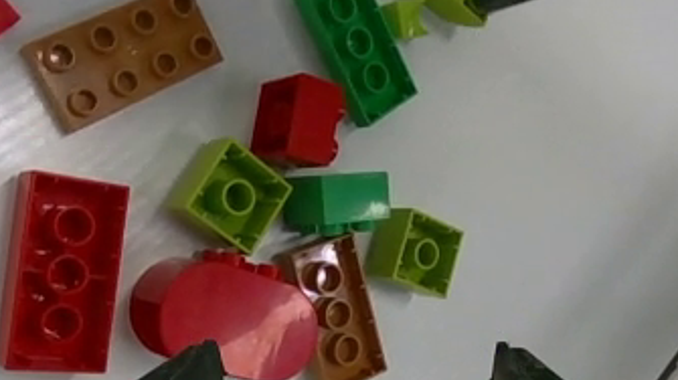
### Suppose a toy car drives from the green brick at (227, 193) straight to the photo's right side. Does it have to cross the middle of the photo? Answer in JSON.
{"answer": "yes"}

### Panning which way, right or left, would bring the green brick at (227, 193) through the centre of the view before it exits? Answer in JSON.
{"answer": "left"}

